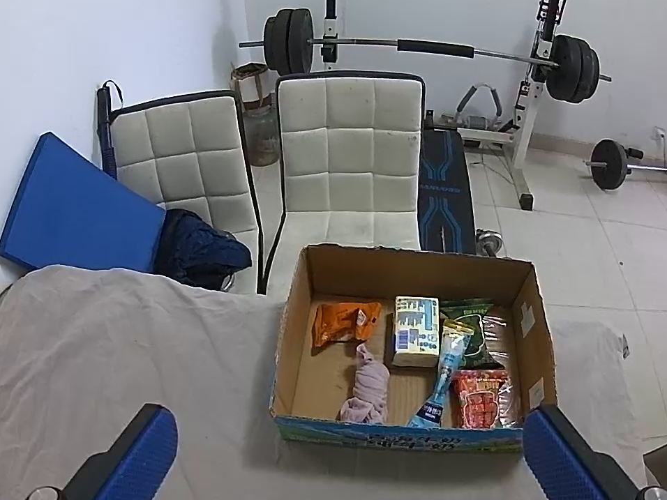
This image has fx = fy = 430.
Q1. Before grasping, the arm should get the green bag at x=474, y=328 into the image centre. Should the camera yaw right or left?
A1. Right

Q2. Does moving the green bag at x=474, y=328 to the image centre require decreasing its x-coordinate?
A2. Yes

Q3. If the camera pans steadily, which direction, left or right, makes the slim blue pouch drop out of view soonest?
A3. Left

Q4. If the hand sits mid-frame, which side of it, left or right, has less room to spare because of the slim blue pouch?
A4. Right

